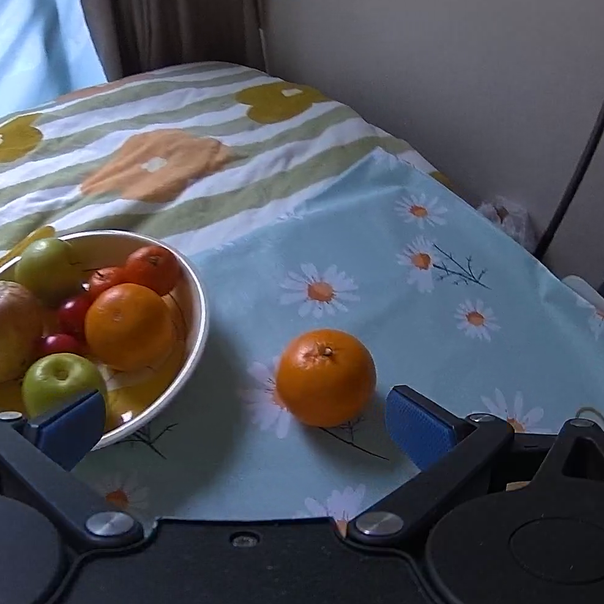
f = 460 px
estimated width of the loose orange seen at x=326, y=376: 6.1 cm.
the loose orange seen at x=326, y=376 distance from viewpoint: 25.1 cm.
